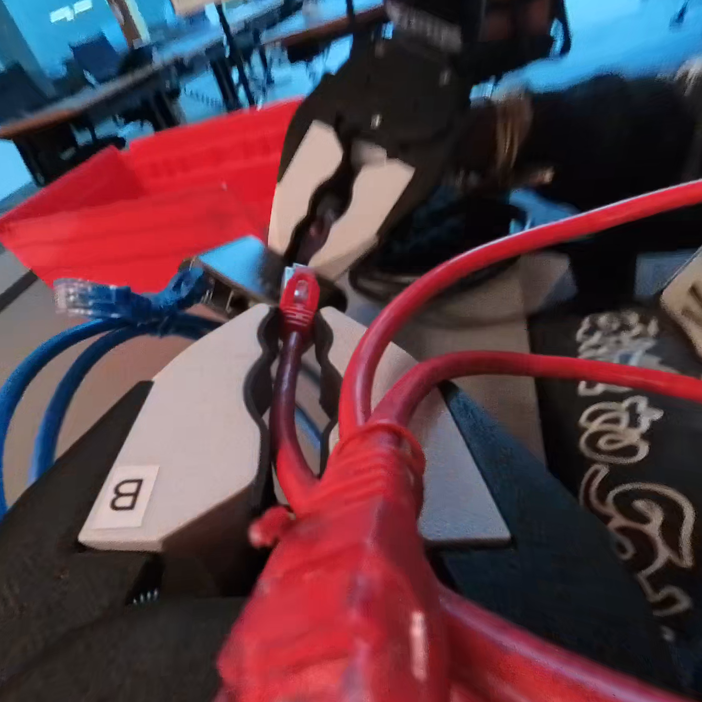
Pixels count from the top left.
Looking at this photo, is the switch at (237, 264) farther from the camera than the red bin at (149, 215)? Nope.
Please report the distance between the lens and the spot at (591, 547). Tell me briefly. 0.068 metres or so.
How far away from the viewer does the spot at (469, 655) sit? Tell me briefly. The camera is 0.050 metres from the spot at (469, 655).
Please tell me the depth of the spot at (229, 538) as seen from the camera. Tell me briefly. I'd say 0.067 metres.
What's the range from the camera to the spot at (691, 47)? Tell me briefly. 2.463 metres.
